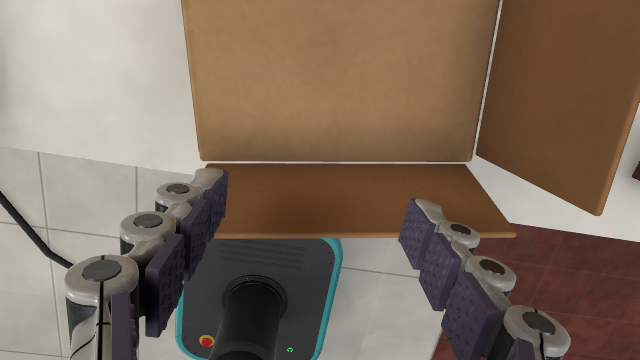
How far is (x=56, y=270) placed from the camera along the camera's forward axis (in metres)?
1.31

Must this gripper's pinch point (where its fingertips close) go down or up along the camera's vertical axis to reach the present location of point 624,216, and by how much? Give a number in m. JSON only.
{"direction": "down", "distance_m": 0.027}

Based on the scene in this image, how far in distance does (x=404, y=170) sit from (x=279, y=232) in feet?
0.35

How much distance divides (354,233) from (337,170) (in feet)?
0.22

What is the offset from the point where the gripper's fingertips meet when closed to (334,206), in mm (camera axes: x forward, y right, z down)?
(68, 10, -1)

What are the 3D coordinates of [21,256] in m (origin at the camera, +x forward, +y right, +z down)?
(1.283, -1.062, 0.272)

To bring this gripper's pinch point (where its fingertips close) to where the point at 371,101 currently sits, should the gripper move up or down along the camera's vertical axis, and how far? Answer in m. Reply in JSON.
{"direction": "up", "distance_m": 0.071}

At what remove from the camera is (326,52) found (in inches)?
9.24

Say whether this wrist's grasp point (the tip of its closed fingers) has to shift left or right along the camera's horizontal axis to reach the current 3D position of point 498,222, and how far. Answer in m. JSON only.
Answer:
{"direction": "right", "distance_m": 0.103}

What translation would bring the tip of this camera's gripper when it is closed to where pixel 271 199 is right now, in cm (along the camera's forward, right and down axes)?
(7.4, -2.9, -0.5)

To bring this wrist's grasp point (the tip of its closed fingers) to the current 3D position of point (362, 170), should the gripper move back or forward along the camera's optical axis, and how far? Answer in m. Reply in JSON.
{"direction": "forward", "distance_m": 0.106}

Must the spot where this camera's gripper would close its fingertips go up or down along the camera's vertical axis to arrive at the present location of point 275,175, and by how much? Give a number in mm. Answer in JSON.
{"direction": "up", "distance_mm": 20}

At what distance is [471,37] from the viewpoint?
0.23 m

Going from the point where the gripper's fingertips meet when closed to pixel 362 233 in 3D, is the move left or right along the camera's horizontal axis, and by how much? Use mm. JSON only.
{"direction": "right", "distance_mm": 24}

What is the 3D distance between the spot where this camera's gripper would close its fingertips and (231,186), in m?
0.10

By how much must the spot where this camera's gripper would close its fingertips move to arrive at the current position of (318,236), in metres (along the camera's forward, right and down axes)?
(0.047, 0.000, 0.014)

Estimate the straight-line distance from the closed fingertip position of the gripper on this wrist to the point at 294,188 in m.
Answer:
0.09

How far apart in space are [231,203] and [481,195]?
0.16 m

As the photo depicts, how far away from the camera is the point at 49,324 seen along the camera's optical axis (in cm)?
139.9

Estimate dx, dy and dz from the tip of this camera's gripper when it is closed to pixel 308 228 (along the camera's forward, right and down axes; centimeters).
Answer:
(5.1, -0.6, 1.0)
